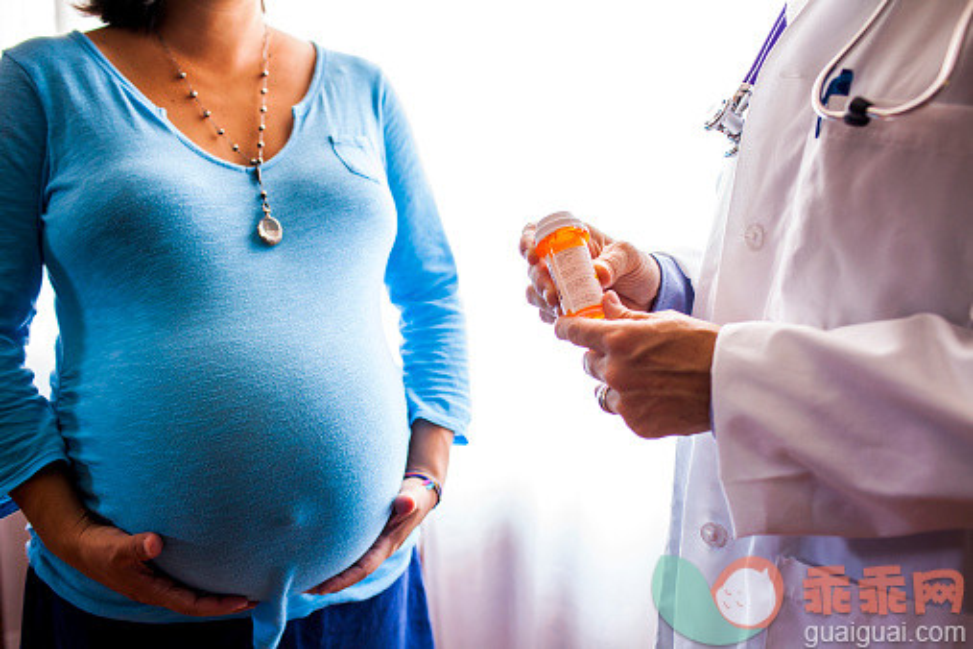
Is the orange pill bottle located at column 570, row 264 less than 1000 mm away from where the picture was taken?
Yes.
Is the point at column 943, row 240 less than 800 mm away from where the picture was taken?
Yes.
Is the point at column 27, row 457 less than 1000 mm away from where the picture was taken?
Yes.
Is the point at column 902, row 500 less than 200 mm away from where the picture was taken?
No.
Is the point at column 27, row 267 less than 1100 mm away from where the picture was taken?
Yes.
